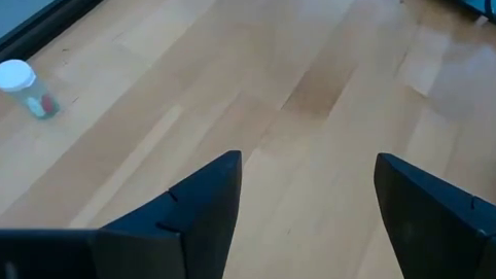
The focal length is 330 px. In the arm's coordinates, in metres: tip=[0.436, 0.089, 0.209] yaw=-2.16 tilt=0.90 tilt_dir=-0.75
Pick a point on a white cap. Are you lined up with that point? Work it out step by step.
White cap: at (12, 75)
Spot straight below the gripper: (242, 254)
Offset right in the image ≈ -0.196 m
Offset up in the image ≈ 0.117 m
Image right, in the arm's axes = (cos(yaw), sin(yaw)) = (cos(-2.16), sin(-2.16)) = (-0.556, -0.831)
Image up, in the arm's axes = (-sin(yaw), cos(yaw)) = (0.831, -0.556)
Move = offset right * image right + offset up * image up = -0.196 * (-0.556, -0.831) + 0.117 * (0.831, -0.556) = (0.206, 0.098) m
New position = tip + move = (0.436, 0.089) + (0.206, 0.098) = (0.642, 0.187) m
Length of the move = sqrt(0.206^2 + 0.098^2) = 0.228 m
Lined up (within 0.02 m)? 0.228 >= 0.02, so no
